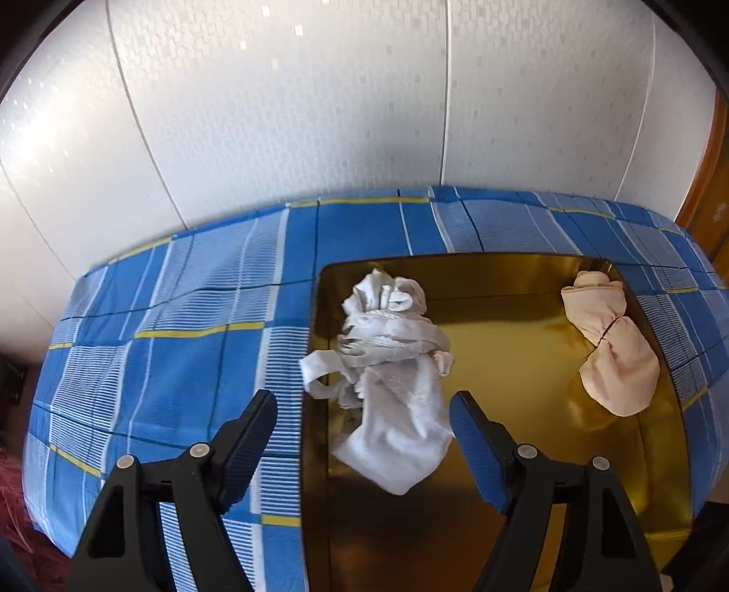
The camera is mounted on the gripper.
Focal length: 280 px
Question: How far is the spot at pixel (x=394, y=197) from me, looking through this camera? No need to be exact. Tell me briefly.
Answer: Roughly 32cm from the viewpoint.

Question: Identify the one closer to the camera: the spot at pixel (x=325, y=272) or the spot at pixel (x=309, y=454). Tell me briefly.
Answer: The spot at pixel (x=309, y=454) sits closer.

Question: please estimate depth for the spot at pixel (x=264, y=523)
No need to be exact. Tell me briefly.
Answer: The spot at pixel (x=264, y=523) sits about 14cm away.

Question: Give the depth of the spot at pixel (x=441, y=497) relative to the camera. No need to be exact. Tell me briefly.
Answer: 15cm or so.

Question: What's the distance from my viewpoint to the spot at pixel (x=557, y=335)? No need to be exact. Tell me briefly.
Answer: 21cm.

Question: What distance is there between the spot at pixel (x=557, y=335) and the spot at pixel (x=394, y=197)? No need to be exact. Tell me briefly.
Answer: Estimated: 24cm.

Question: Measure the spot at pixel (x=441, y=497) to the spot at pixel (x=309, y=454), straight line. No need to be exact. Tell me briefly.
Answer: Best guess: 9cm.

